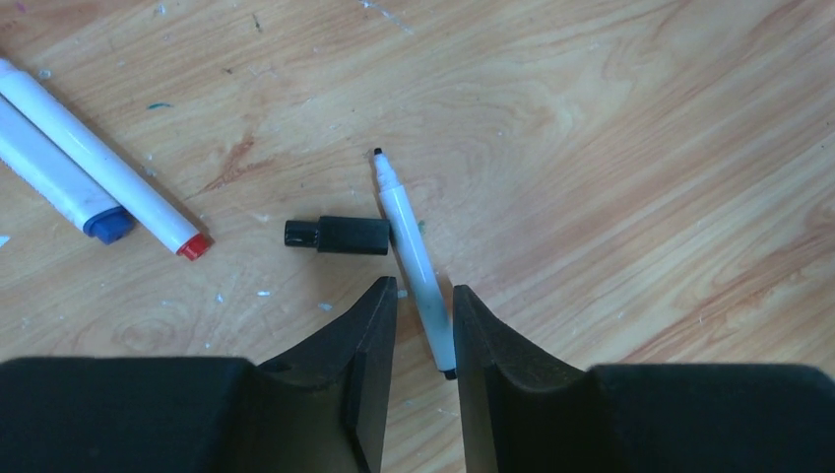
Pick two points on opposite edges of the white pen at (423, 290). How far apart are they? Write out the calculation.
Real span ≈ 8.7 cm
Opposite edges: (375, 148), (454, 378)
Apparent span = sqrt((454 - 375)^2 + (378 - 148)^2) = 243 px
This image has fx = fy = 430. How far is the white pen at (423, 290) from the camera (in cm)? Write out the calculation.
Distance from the camera = focal length * real span / apparent span = 430 * 8.7 / 243 = 15.4 cm
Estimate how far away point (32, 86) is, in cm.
12.2
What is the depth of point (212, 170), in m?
0.139
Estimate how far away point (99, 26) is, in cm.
13.0
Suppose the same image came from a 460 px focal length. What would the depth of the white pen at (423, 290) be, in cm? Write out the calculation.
Distance from the camera = focal length * real span / apparent span = 460 * 8.7 / 243 = 16.5 cm
